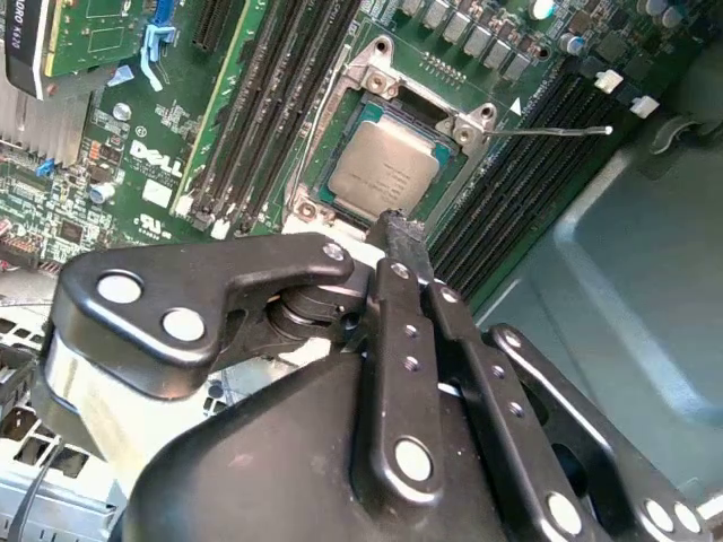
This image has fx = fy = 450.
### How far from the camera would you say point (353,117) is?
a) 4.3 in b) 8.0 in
b)

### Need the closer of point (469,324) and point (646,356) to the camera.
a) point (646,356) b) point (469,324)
b)

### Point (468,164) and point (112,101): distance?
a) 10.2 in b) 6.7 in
b)

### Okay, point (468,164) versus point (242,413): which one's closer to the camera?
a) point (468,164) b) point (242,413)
b)

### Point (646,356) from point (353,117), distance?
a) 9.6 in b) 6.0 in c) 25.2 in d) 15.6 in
b)

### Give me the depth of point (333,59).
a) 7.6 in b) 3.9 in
a)

